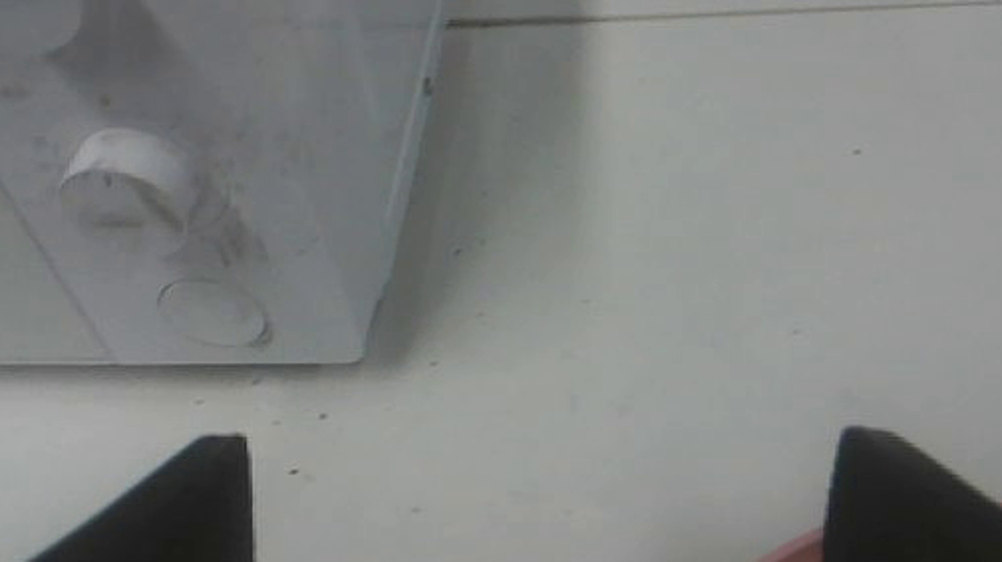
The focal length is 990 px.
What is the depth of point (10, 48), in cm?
24.3
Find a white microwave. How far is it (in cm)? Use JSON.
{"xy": [173, 6], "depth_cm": 25.1}
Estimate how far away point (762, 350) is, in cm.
37.1
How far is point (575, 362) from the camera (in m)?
0.372
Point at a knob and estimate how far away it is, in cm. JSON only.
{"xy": [134, 189], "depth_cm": 27.5}
